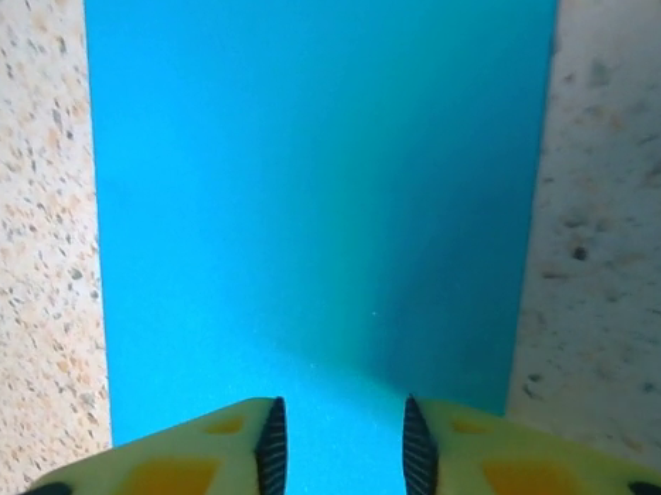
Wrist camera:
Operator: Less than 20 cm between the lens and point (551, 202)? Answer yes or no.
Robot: Yes
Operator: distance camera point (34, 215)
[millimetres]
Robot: That's 153 mm.
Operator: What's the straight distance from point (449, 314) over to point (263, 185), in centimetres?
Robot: Estimated: 4.3 cm.
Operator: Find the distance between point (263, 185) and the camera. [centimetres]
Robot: Estimated at 10.9 cm.
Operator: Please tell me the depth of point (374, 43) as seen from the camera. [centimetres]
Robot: Around 9.0 cm.
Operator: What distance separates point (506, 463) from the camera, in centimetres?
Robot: Its depth is about 7.2 cm.
